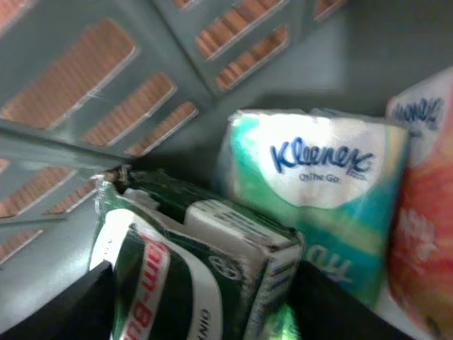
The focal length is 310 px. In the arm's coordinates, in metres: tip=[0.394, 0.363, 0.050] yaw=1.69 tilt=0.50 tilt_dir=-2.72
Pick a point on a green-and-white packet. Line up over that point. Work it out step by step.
Green-and-white packet: at (181, 274)
Spot straight below the gripper: (197, 279)
Error right in the image ≈ 0.000 m
Error up in the image ≈ 0.010 m
Image right, in the arm's axes = (cos(yaw), sin(yaw)) = (cos(1.69), sin(1.69)) = (-0.119, 0.993)
Image up, in the arm's axes = (-sin(yaw), cos(yaw)) = (-0.993, -0.119)
Move = error right · image right + error up · image up = 0.000 · (-0.119, 0.993) + 0.010 · (-0.993, -0.119) = (-0.010, -0.001) m
Target = tip + move = (0.394, 0.363) + (-0.010, -0.001) = (0.384, 0.362) m
Length of the move = √((-0.010)² + (-0.001)²) = 0.010 m
Lined up already (within 0.02 m)? 0.010 < 0.02, so yes
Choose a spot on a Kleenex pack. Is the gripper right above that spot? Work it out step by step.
Kleenex pack: at (322, 189)
Spot straight below the gripper: (197, 279)
Error right in the image ≈ 0.035 m
Error up in the image ≈ 0.029 m
Image right, in the arm's axes = (cos(yaw), sin(yaw)) = (cos(1.69), sin(1.69)) = (-0.119, 0.993)
Image up, in the arm's axes = (-sin(yaw), cos(yaw)) = (-0.993, -0.119)
Move = error right · image right + error up · image up = 0.035 · (-0.119, 0.993) + 0.029 · (-0.993, -0.119) = (-0.033, 0.031) m
Target = tip + move = (0.394, 0.363) + (-0.033, 0.031) = (0.361, 0.394) m
Length of the move = √((-0.033)² + 0.031²) = 0.045 m
Lined up (within 0.02 m)? 0.045 ≥ 0.02, so no
